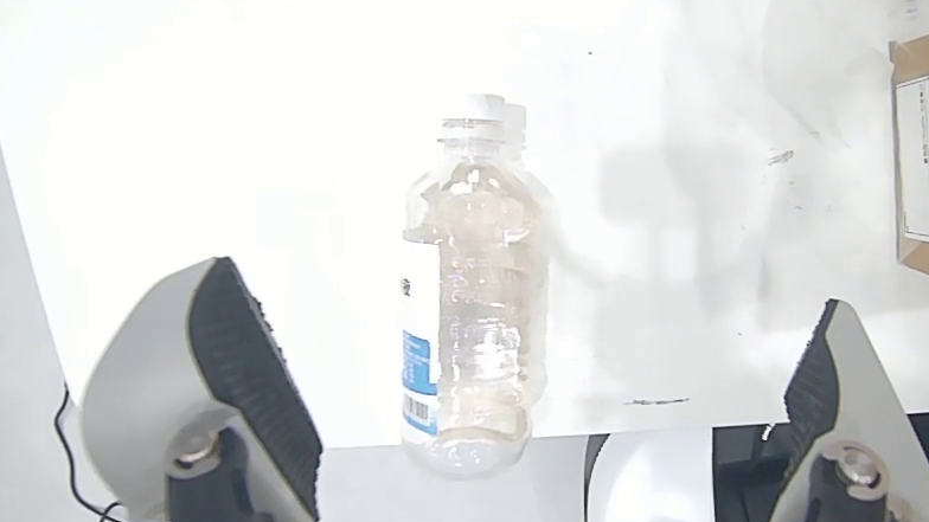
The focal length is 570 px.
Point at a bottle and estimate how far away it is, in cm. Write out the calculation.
Position in the image: (472, 252)
Edge pixels: (471, 96), (471, 476)
Span in the image = 476 - 96 = 380 px
Physical span ≈ 18.8 cm
Distance from the camera = focal length · physical span / span in the image = 570 · 18.8 / 380 = 28.2 cm
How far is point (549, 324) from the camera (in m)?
0.313
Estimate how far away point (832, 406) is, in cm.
10.4
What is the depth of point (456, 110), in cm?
29.5
